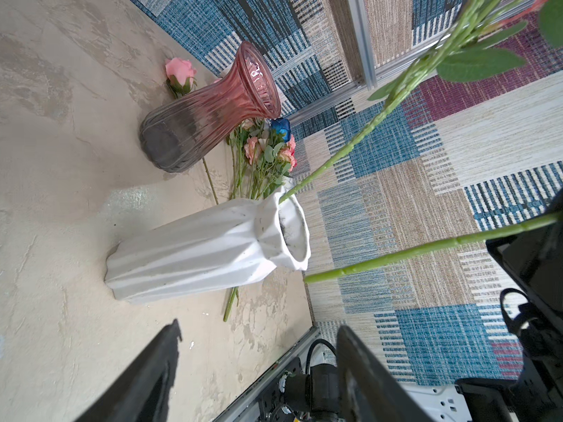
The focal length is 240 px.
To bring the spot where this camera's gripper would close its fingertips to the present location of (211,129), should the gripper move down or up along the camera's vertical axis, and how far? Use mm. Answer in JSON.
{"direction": "up", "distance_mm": 160}

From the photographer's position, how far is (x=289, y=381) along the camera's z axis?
51.3 centimetres

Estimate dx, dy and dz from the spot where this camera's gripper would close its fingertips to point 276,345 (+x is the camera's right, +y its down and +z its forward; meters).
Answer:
(-0.005, 0.252, 0.481)

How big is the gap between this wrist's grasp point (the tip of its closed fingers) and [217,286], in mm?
138

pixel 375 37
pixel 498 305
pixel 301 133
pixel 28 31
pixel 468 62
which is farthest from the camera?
pixel 301 133

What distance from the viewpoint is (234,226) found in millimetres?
200

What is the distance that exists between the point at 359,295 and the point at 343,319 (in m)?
0.09

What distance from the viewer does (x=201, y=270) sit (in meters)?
0.21

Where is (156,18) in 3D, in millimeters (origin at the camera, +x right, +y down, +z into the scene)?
(-280, -403, 488)

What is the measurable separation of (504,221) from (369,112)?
471 mm

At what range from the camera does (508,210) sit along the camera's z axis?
0.66 meters

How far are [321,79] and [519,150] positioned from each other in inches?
22.27

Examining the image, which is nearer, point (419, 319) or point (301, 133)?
point (419, 319)

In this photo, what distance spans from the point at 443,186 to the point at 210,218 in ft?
2.42

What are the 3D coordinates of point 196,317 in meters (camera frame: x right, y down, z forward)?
(-0.142, 0.162, 0.380)

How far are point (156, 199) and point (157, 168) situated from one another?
2.10 inches

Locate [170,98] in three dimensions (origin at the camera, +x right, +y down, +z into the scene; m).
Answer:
(-0.227, -0.214, 0.454)

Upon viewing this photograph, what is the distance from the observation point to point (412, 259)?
744 mm

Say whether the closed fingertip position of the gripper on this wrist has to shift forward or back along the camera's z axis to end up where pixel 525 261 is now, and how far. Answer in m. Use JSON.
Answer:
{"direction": "forward", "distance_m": 0.100}

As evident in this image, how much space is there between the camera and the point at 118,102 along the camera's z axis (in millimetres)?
344

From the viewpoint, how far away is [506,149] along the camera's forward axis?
676 mm

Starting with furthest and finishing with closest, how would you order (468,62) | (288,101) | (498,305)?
(288,101), (498,305), (468,62)

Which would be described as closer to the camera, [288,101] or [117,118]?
[117,118]

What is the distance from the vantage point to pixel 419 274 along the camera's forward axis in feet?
2.40

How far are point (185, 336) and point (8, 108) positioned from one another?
0.34 metres

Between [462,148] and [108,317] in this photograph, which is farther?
[462,148]

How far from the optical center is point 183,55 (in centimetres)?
52.8
